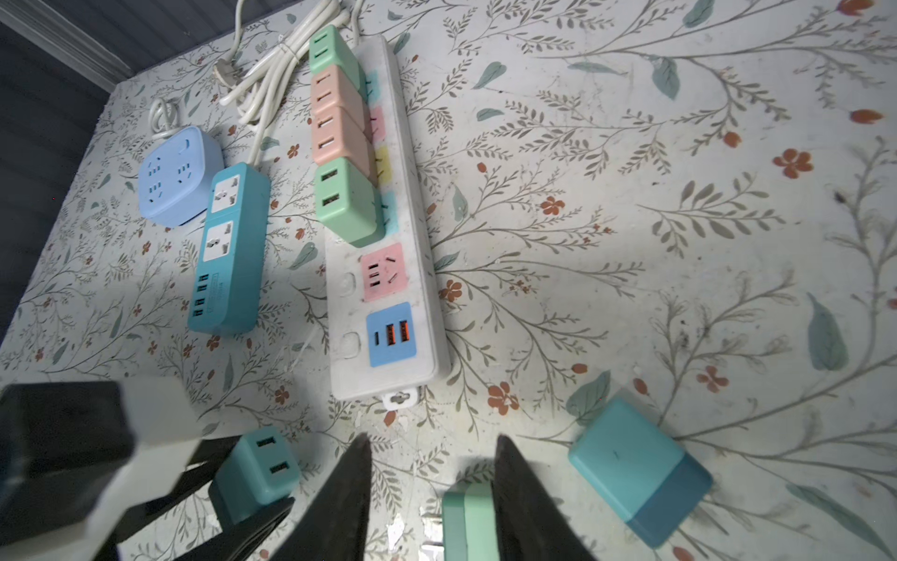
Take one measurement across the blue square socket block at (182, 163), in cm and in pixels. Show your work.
Actual size ≈ 11.4 cm
Edges: (158, 224), (198, 127)
Size in the image = √((198 - 158)² + (224 - 127)²) = 105 px
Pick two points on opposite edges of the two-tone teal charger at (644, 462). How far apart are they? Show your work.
Actual size ≈ 4.0 cm
Edges: (608, 503), (668, 436)
Size in the image = √((668 - 608)² + (503 - 436)²) = 90 px
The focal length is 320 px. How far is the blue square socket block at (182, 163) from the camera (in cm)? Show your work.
Distance from the camera = focal length × actual size / size in the image = 320 × 11.4 / 105 = 34.7 cm
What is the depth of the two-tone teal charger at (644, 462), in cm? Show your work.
Distance from the camera = focal length × actual size / size in the image = 320 × 4.0 / 90 = 14.2 cm
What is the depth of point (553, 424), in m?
0.184
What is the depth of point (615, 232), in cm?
20.1
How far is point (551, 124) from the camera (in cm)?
24.0
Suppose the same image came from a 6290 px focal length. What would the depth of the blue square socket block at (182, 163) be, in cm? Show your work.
Distance from the camera = focal length × actual size / size in the image = 6290 × 11.4 / 105 = 682.9 cm
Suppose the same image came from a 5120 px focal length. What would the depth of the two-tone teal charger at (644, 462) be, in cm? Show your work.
Distance from the camera = focal length × actual size / size in the image = 5120 × 4.0 / 90 = 227.6 cm
